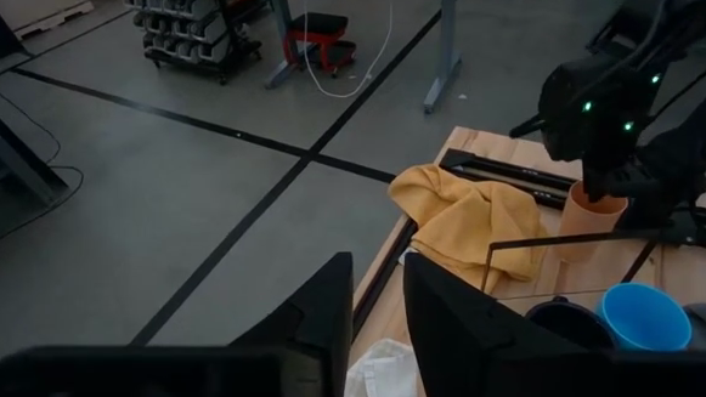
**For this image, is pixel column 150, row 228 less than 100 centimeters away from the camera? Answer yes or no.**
no

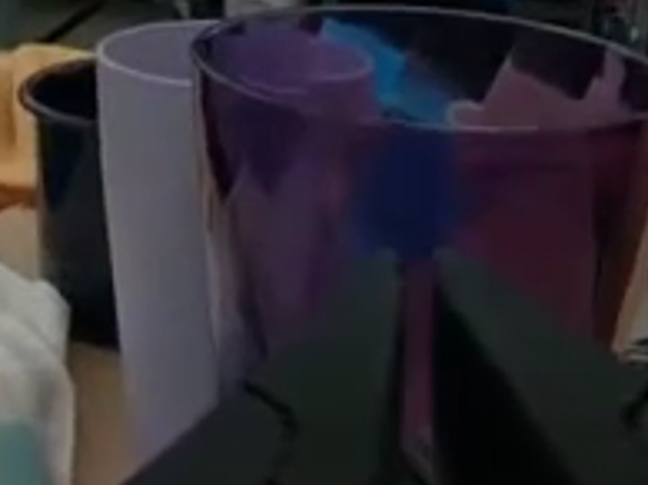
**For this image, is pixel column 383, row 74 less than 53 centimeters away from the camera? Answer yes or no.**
yes

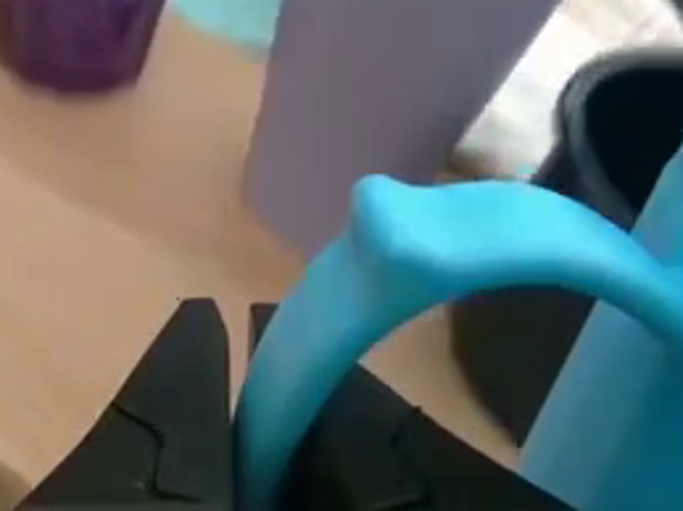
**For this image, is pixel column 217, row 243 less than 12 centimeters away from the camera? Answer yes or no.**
no

